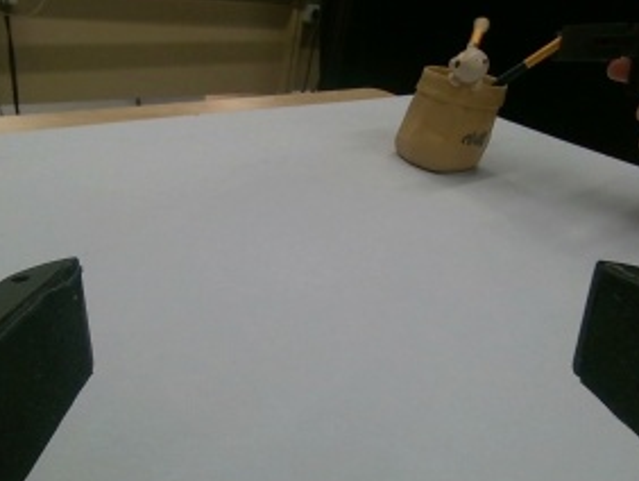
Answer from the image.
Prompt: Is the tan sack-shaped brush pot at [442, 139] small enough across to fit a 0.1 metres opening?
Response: Yep.

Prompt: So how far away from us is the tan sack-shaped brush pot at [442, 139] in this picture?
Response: 420 millimetres.

